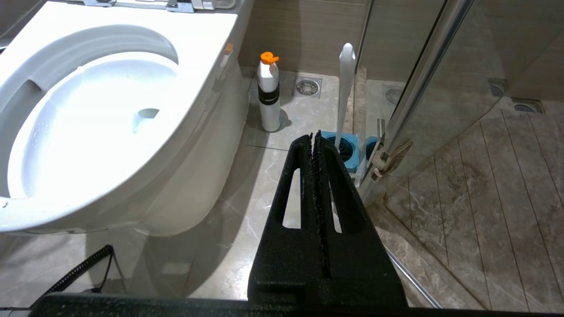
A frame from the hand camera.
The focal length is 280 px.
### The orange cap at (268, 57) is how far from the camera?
roughly 70.0 cm

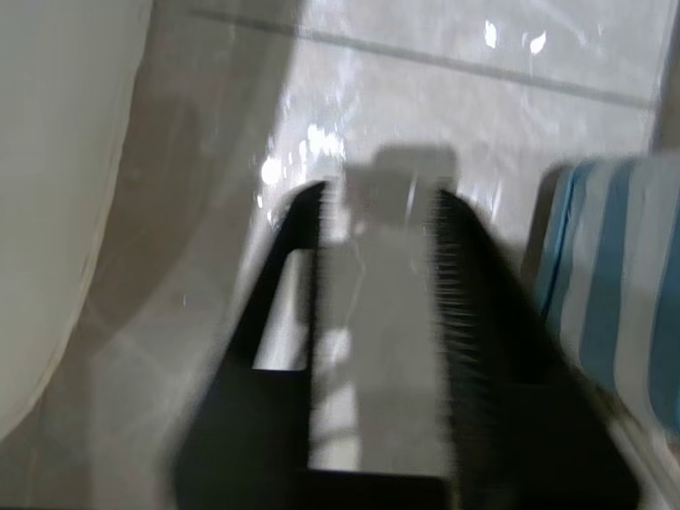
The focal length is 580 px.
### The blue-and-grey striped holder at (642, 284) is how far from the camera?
roughly 20.5 cm

